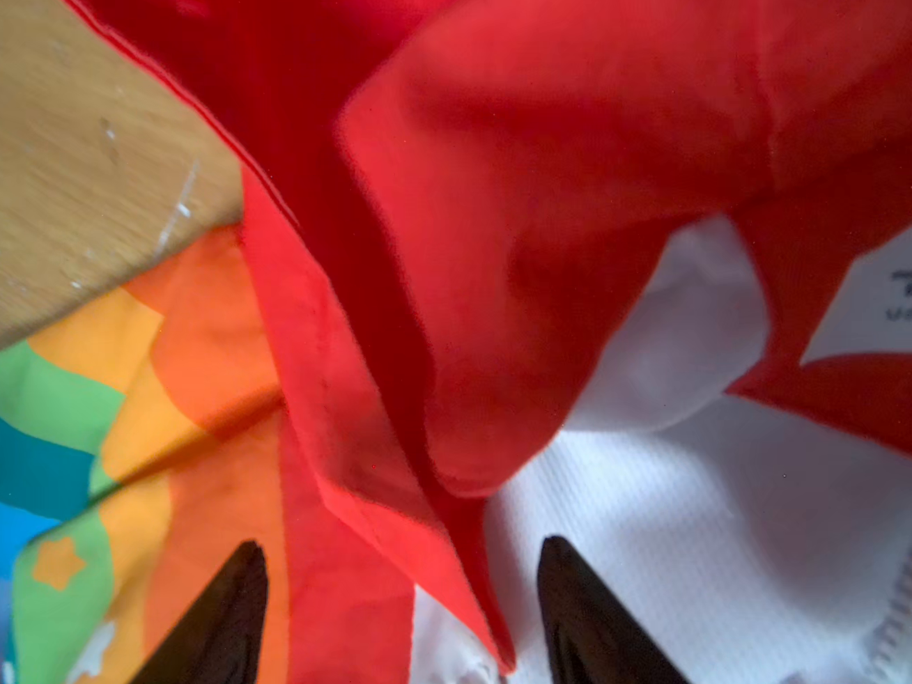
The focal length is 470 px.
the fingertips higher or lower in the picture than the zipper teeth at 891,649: higher
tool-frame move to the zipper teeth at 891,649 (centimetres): 10.0 to the right, 1.3 down, 0.9 back
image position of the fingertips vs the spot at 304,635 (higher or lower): higher
